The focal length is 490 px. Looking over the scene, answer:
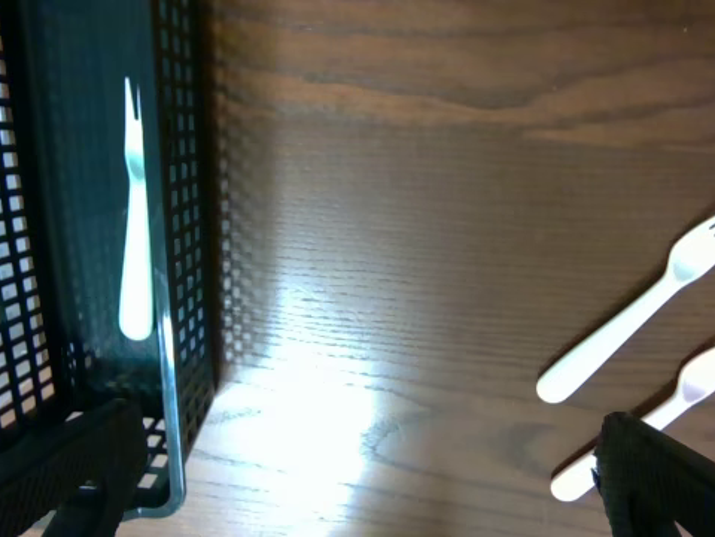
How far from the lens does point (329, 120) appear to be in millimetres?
276

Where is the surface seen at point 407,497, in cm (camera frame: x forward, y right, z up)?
(34.3, 3.6, -16.3)

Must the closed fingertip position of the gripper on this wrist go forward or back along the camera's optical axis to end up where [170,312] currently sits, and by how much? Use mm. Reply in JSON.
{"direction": "forward", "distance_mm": 133}

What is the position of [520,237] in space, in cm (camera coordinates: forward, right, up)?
(28.4, 9.7, 1.8)

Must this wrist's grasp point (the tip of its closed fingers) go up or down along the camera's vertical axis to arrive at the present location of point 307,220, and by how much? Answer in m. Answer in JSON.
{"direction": "up", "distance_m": 0.064}

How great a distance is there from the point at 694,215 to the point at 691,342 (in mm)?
79

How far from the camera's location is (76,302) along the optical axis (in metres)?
0.316

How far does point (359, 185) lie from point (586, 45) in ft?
0.468

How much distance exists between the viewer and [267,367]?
32.4 centimetres

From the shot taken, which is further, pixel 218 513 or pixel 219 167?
pixel 218 513

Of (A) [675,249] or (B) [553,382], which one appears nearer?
(A) [675,249]

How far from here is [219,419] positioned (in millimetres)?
339

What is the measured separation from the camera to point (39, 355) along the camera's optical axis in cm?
30.6

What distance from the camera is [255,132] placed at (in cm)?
28.2

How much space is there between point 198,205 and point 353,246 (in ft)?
0.305

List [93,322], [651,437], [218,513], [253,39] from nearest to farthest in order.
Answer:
[651,437], [253,39], [93,322], [218,513]

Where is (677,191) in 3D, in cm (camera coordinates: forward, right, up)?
(26.8, 18.1, 4.4)

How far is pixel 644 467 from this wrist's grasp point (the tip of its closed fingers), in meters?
0.049

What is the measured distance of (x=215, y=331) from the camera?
32.0 centimetres

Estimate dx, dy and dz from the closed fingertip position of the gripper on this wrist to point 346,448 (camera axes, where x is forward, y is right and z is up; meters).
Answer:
(0.241, -0.009, -0.090)

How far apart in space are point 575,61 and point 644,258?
120 mm

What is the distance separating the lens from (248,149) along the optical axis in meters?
0.285

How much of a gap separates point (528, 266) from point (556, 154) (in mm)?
66

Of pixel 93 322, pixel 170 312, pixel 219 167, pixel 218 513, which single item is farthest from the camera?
pixel 218 513

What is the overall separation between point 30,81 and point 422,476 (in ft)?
1.142

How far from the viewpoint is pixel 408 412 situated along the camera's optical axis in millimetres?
323

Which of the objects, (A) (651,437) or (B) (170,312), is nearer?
(A) (651,437)
